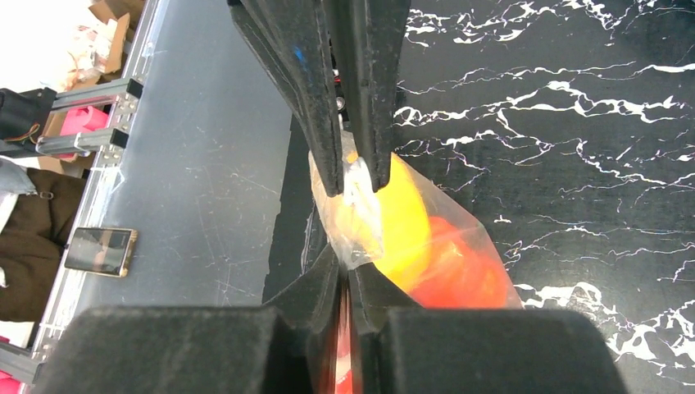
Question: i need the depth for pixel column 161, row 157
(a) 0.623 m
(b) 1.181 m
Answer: a

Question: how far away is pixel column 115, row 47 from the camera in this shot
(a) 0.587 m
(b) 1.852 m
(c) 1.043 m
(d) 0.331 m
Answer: b

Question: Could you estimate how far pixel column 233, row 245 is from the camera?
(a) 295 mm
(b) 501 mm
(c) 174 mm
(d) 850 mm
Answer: b

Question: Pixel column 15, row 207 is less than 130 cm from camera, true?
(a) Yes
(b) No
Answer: a

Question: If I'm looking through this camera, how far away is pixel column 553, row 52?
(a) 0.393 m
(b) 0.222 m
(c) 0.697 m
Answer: a

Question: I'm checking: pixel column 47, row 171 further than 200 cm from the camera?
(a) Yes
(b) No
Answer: b

